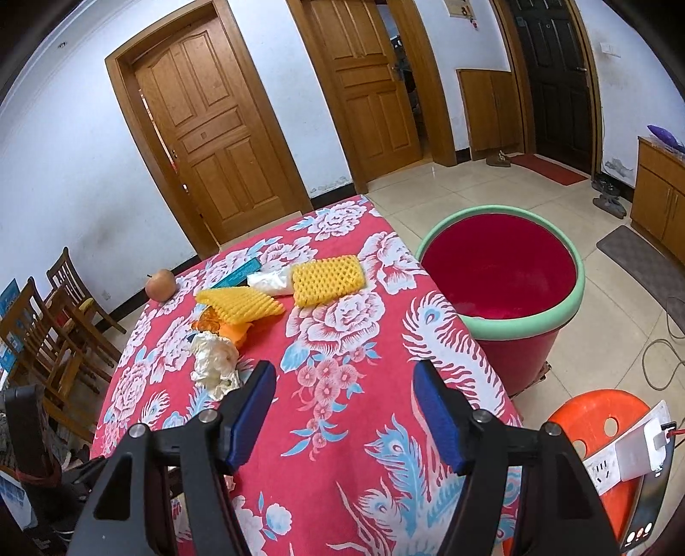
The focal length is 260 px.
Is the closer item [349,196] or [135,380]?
[135,380]

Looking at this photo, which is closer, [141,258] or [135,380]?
[135,380]

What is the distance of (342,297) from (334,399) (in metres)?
0.12

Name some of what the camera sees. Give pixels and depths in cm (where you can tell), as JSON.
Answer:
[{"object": "paper wad", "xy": [214, 355], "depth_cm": 22.4}, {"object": "orange stool", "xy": [599, 419]}, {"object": "power strip", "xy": [603, 471]}]

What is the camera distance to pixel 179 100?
127.0cm

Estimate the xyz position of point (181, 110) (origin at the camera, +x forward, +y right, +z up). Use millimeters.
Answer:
(1334, -1229, 1421)

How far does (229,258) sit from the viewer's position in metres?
0.49

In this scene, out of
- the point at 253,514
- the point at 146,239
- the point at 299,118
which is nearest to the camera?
the point at 253,514

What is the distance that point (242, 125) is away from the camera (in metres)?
1.56

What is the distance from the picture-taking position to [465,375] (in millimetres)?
187

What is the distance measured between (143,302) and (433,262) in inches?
97.97

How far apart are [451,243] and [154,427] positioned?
1.644 ft

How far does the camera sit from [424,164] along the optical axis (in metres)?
2.17

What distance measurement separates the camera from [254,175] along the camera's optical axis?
6.012 ft

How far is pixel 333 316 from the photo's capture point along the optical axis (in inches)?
11.13

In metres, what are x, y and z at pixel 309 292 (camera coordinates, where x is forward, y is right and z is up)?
(0.297, -0.038, 0.005)

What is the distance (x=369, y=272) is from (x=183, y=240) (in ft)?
6.43

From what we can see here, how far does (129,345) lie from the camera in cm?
39.1
